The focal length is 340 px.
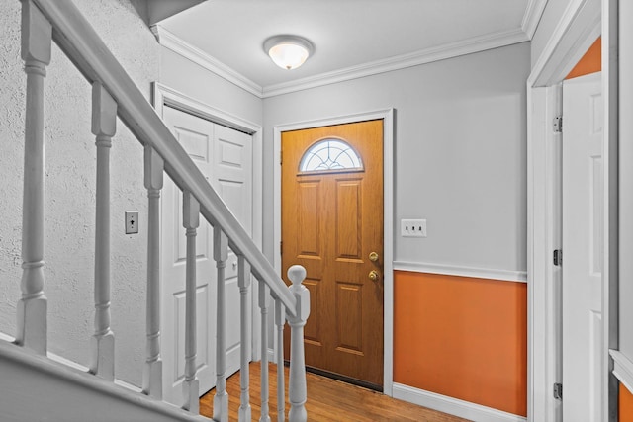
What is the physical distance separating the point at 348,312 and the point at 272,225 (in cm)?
91

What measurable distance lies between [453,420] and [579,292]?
3.44 ft

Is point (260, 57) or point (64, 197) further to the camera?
point (260, 57)

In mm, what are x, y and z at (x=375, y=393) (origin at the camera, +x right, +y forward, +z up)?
(404, 2311, -1255)

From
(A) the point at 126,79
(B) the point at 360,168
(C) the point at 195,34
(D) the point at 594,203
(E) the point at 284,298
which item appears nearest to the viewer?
(A) the point at 126,79

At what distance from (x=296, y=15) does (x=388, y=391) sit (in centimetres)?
240

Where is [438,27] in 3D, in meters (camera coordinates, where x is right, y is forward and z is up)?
(0.70, 1.92, 1.05)

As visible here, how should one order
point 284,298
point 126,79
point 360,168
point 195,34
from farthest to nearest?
point 360,168
point 195,34
point 284,298
point 126,79

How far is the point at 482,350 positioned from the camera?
204 cm

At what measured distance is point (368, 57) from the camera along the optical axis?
7.48 ft

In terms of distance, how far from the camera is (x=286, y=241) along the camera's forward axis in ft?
8.86

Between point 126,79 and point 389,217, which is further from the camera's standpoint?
point 389,217

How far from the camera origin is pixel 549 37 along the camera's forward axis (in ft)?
4.97

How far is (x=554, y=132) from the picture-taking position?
5.86 ft

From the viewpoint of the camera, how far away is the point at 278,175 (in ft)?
8.87

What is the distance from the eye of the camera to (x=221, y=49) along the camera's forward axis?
2.16m

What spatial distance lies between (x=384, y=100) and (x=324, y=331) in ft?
5.72

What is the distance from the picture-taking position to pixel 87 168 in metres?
1.45

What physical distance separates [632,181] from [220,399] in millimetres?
1247

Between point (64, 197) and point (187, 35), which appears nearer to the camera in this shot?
point (64, 197)

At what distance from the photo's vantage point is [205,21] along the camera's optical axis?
1844 mm

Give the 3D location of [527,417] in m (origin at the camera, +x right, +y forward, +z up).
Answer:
(1.19, 1.90, -1.16)

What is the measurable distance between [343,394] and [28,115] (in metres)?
2.33
